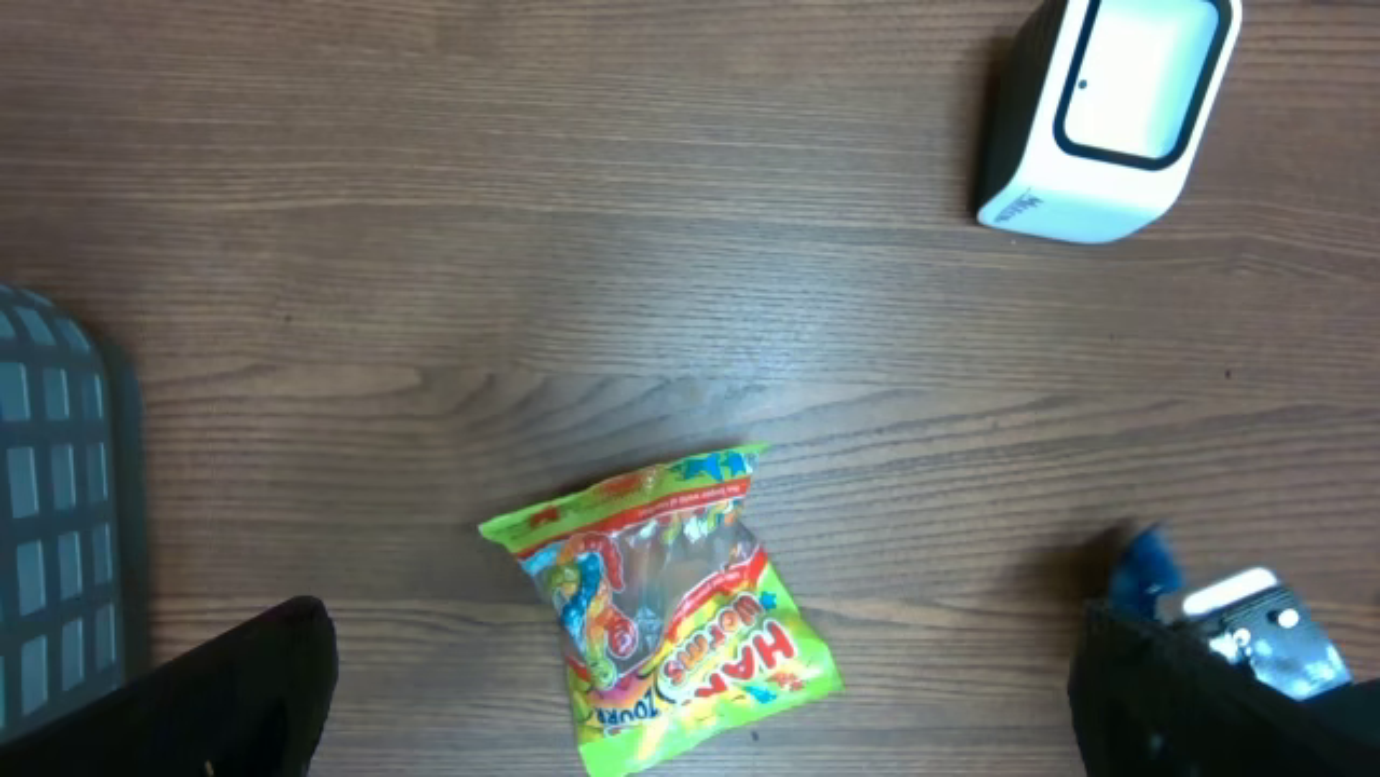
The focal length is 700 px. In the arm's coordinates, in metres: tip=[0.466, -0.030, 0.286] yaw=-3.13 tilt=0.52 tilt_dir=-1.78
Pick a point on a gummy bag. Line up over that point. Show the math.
Gummy bag: pixel (697, 657)
Going straight down, the gripper lands at: (626, 484)
Error right in the image ≈ 0.039 m
Error up in the image ≈ -0.088 m
Image right, in the arm's axes = (cos(yaw), sin(yaw)) = (cos(-3.13), sin(-3.13)) = (-1.000, -0.012)
Image up, in the arm's axes = (-sin(yaw), cos(yaw)) = (0.012, -1.000)
Move = error right * image right + error up * image up = 0.039 * (-1.000, -0.012) + (-0.088) * (0.012, -1.000) = (-0.040, 0.088) m
New position = tip + move = (0.466, -0.030) + (-0.040, 0.088) = (0.426, 0.058) m
Length of the move = sqrt((-0.040)^2 + 0.088^2) = 0.097 m
Lined up already (within 0.02 m)? 0.097 >= 0.02, so no
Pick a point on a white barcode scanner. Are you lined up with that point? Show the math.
White barcode scanner: pixel (1118, 61)
Going straight down, the gripper lands at: (626, 484)
Error right in the image ≈ 0.232 m
Error up in the image ≈ 0.208 m
Image right, in the arm's axes = (cos(yaw), sin(yaw)) = (cos(-3.13), sin(-3.13)) = (-1.000, -0.012)
Image up, in the arm's axes = (-sin(yaw), cos(yaw)) = (0.012, -1.000)
Move = error right * image right + error up * image up = 0.232 * (-1.000, -0.012) + 0.208 * (0.012, -1.000) = (-0.230, -0.211) m
New position = tip + move = (0.466, -0.030) + (-0.230, -0.211) = (0.236, -0.241) m
Length of the move = sqrt((-0.230)^2 + (-0.211)^2) = 0.312 m
Lined up (within 0.02 m)? 0.312 >= 0.02, so no
